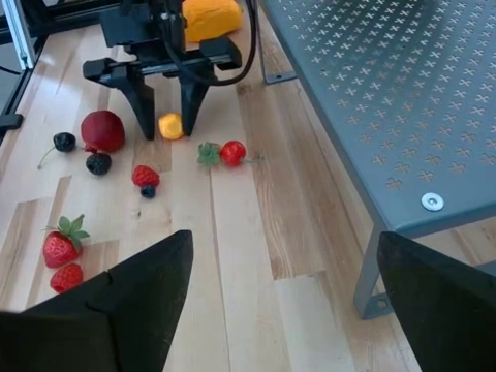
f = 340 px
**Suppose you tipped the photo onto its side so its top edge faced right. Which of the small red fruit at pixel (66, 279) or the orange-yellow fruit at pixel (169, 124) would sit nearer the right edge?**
the orange-yellow fruit

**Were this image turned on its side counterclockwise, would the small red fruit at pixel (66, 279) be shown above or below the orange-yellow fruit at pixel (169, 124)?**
below

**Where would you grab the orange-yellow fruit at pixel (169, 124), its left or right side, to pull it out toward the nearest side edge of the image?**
left

